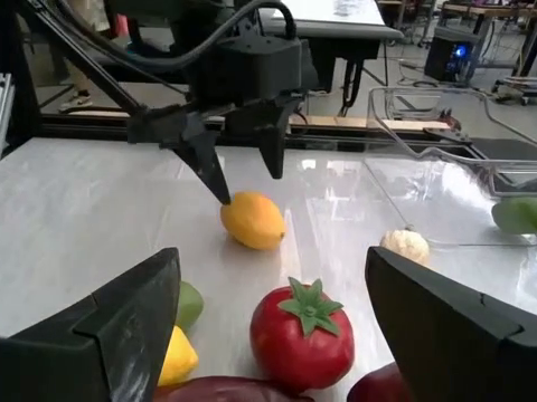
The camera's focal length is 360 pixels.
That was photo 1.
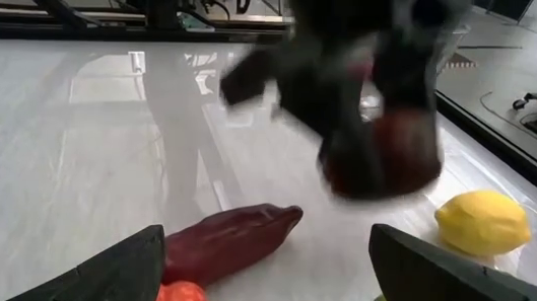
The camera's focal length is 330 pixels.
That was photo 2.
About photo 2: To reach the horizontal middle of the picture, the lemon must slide left.
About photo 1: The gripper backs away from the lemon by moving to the right.
